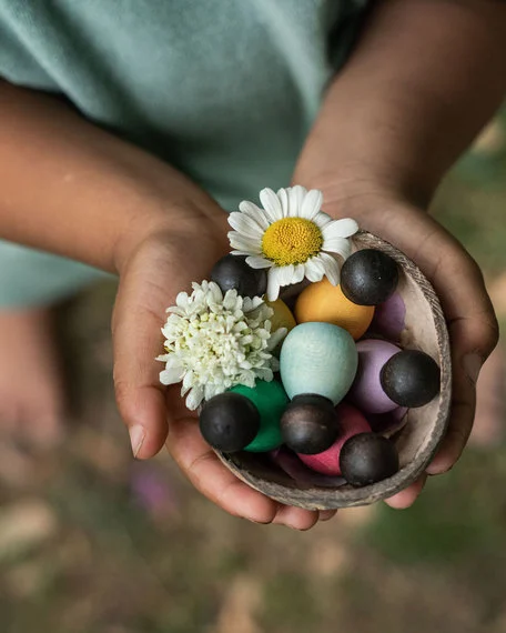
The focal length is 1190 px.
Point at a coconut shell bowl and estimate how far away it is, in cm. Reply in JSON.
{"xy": [313, 358], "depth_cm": 38.0}
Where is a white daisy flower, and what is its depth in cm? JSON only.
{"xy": [291, 237], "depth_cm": 39.5}
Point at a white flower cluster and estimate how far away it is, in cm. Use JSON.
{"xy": [218, 342], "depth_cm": 37.5}
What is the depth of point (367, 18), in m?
0.51
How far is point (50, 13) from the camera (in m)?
0.44
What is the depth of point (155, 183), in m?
0.46
